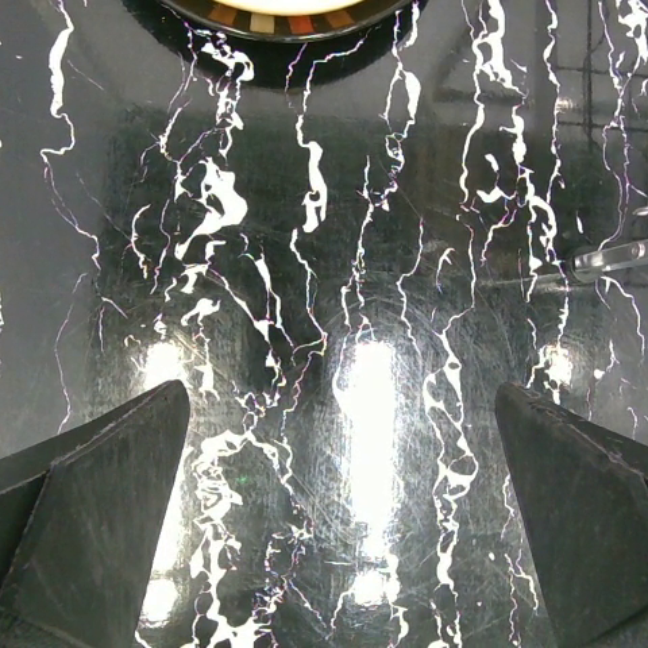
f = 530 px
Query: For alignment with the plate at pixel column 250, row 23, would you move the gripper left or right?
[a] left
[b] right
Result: a
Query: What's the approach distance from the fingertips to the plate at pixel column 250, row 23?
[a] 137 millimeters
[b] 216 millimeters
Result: b
